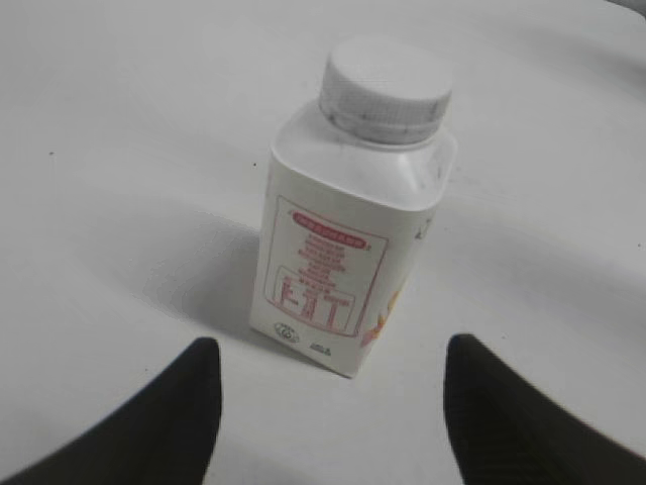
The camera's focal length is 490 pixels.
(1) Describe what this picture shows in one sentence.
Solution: A white plastic bottle with a white cap and red printing stands on a pale surface, with two dark gripper fingers in the foreground.
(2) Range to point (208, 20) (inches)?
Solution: 15.7 inches
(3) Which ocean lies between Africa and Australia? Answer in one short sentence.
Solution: The Indian Ocean lies between Africa and Australia.
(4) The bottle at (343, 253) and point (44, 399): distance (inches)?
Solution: 4.9 inches
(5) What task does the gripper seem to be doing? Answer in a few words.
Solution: Reaching for a bottle
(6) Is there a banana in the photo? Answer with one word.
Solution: No
